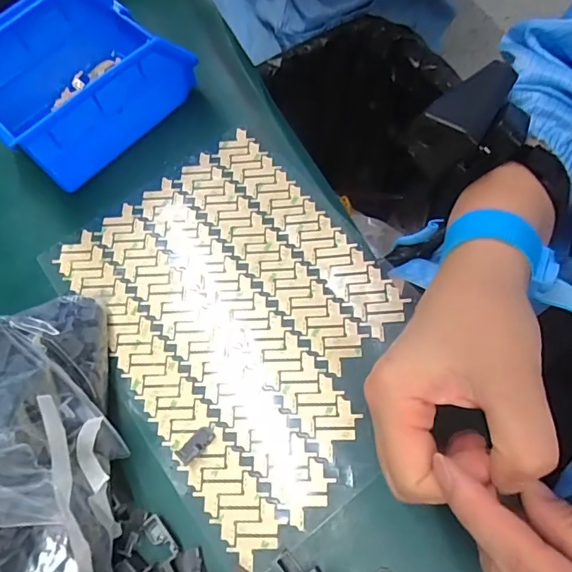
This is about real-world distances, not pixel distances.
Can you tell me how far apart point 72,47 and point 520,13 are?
60.13 inches

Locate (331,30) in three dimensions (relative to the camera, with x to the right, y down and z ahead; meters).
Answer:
(0.056, -0.315, 0.590)

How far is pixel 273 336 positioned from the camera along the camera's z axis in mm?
302

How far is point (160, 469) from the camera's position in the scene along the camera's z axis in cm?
27.8

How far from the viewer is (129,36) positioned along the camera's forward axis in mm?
396

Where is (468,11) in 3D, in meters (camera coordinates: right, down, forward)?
(0.505, -0.761, 1.319)

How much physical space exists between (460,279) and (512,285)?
0.069 feet

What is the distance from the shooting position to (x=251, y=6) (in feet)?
2.069

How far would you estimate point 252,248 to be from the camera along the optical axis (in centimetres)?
32.7

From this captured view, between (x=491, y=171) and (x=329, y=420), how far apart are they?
16.1cm

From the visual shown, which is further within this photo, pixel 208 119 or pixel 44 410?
pixel 208 119

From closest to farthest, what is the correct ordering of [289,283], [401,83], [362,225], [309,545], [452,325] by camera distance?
[452,325] < [309,545] < [289,283] < [401,83] < [362,225]

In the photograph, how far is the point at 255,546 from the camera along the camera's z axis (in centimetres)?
25.9

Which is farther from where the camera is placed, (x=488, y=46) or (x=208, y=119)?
(x=488, y=46)

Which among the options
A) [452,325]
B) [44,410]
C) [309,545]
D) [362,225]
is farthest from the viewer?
[362,225]

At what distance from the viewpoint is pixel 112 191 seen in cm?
35.4

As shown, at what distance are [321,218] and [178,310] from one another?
0.112 meters

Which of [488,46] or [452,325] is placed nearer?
[452,325]

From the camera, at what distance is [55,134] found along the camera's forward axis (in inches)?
12.16

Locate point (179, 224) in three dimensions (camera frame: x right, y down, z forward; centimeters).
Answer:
(-7.5, -4.3, 33.9)

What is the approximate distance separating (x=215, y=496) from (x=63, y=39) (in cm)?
35.0

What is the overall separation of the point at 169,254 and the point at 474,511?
0.786 feet

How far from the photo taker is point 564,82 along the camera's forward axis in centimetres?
25.6
